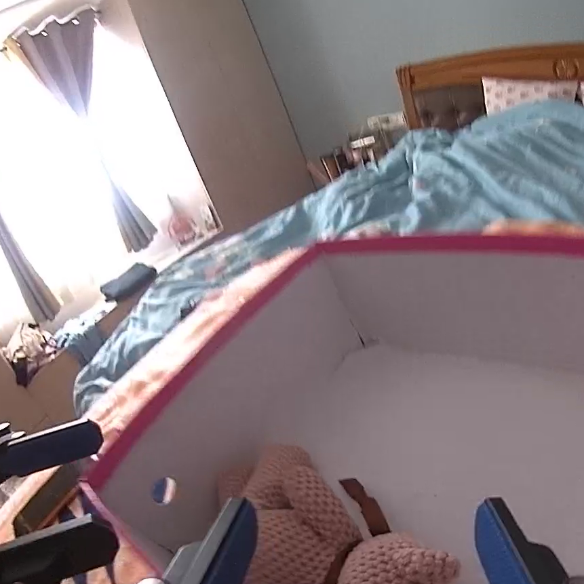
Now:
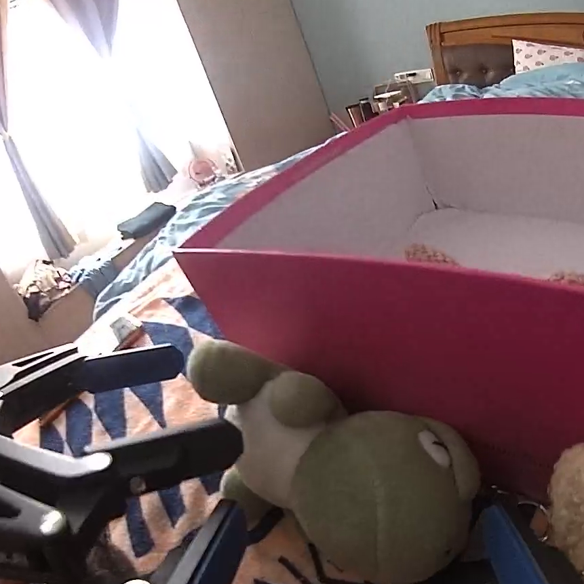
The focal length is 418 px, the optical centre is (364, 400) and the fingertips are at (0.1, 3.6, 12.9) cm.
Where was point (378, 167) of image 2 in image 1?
[298, 314]
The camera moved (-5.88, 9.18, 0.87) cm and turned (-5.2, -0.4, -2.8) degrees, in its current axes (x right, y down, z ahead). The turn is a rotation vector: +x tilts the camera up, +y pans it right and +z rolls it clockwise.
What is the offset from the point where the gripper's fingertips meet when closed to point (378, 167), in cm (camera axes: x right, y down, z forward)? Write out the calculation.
Match in image 1: (298, 314)
Lens distortion: too large to triangulate
Estimated depth ~ 28.6 cm
Right of the camera ~ 1.1 cm
Down from the camera ~ -17.9 cm
From the fingertips = (right, down, depth) - fingertips = (1.1, -17.9, 28.6) - (0.1, 3.6, 12.9) = (1.0, -21.5, 15.7) cm
Between the fingers? no
